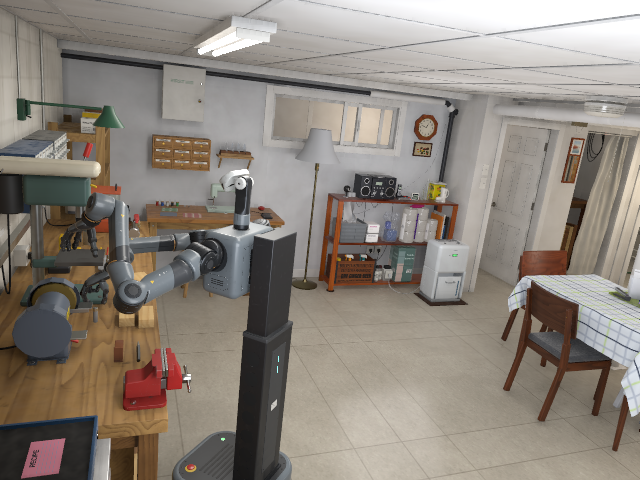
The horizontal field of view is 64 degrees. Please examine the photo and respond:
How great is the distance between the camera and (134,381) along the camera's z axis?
1.578 m

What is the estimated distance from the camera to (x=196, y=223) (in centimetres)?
444.2

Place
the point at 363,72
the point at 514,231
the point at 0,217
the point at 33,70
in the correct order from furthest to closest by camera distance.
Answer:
1. the point at 514,231
2. the point at 363,72
3. the point at 33,70
4. the point at 0,217

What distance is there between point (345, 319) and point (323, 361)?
831mm

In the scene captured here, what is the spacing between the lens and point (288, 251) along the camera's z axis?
6.444ft

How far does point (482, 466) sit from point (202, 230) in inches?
79.36

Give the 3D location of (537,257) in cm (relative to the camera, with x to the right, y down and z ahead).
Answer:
(185.7, 14.9, 432.9)

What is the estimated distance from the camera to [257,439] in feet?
6.691

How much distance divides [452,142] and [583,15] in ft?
14.970

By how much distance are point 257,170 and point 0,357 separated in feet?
11.454

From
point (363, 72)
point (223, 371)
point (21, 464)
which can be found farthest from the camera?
point (363, 72)

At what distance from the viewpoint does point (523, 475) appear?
9.150ft

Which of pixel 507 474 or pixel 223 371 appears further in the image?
pixel 223 371

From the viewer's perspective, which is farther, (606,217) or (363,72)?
(606,217)

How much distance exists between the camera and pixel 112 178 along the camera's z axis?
461.1 cm

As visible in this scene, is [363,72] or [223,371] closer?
[223,371]

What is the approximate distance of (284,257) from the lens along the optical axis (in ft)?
6.377

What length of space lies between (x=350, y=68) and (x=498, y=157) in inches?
92.62

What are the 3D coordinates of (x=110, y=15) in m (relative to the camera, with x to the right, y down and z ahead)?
(-0.880, -0.943, 2.130)

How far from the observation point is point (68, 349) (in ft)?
5.892

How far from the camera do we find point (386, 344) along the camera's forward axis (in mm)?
4162

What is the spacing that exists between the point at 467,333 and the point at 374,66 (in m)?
2.553

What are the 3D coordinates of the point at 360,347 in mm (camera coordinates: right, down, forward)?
(324, 861, 4060)
